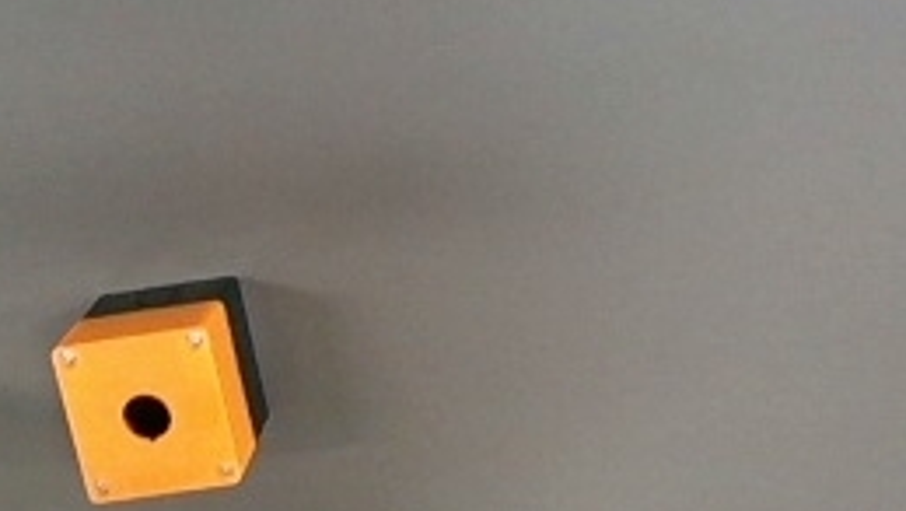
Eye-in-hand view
<question>Is the orange cube box near (159, 372)'s width bigger than 4.4 centimetres? Format: JSON</question>
<answer>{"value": true}</answer>
